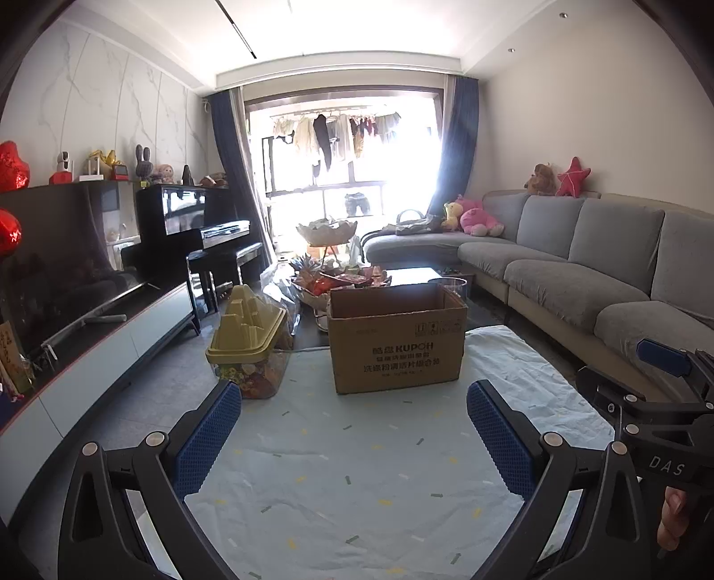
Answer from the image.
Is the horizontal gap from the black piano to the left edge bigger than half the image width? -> No
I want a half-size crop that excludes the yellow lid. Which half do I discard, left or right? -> Left
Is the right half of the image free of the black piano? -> Yes
